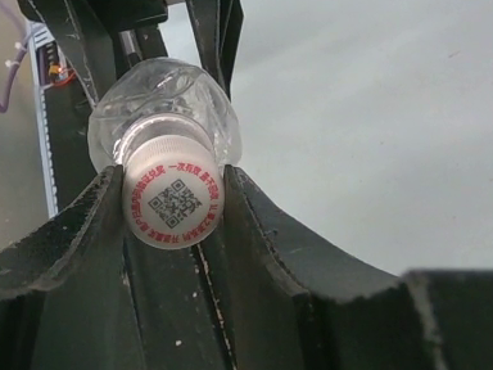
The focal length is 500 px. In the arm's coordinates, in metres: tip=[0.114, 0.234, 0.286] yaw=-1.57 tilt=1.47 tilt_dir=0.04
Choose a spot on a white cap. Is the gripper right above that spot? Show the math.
White cap: at (171, 192)
Spot straight below the gripper: (174, 174)
Gap right in the image: about 0.004 m
Gap up in the image: about -0.011 m
Image right, in the arm's axes = (cos(yaw), sin(yaw)) = (cos(-1.57), sin(-1.57)) = (0.001, -1.000)
Image up, in the arm's axes = (-sin(yaw), cos(yaw)) = (1.000, 0.001)
Move = gap right * image right + gap up * image up = 0.004 * (0.001, -1.000) + (-0.011) * (1.000, 0.001) = (-0.011, -0.004) m
Target = tip + move = (0.114, 0.234) + (-0.011, -0.004) = (0.103, 0.230) m
Distance to move = sqrt((-0.011)^2 + (-0.004)^2) = 0.012 m
Lined up (within 0.02 m)? 0.012 < 0.02, so yes
